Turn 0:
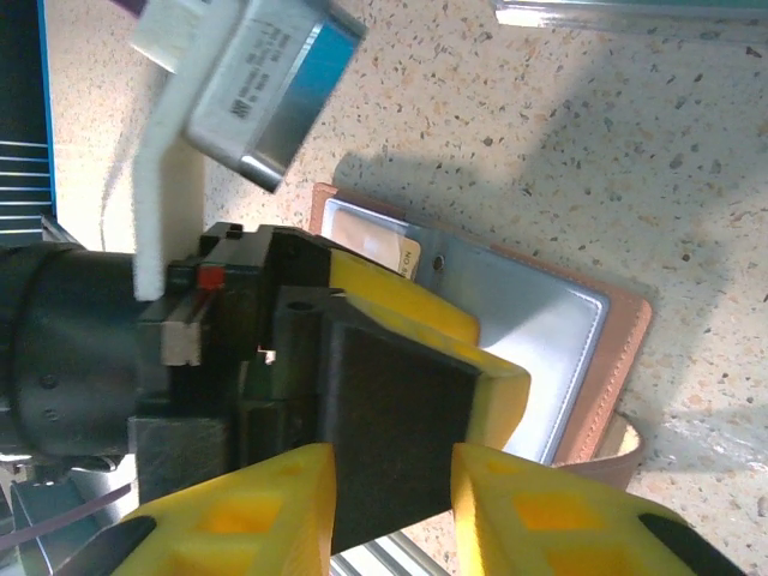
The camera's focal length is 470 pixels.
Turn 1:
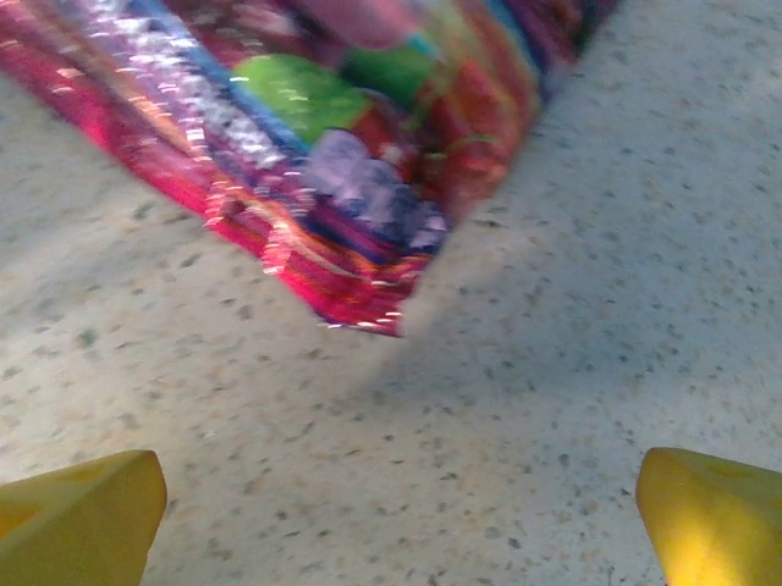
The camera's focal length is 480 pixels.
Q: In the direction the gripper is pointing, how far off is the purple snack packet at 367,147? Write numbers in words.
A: Twenty-two millimetres.
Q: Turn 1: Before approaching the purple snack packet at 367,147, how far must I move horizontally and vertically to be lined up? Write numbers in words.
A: Left: six millimetres; up: fifty-eight millimetres.
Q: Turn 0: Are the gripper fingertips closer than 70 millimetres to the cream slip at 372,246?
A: No.
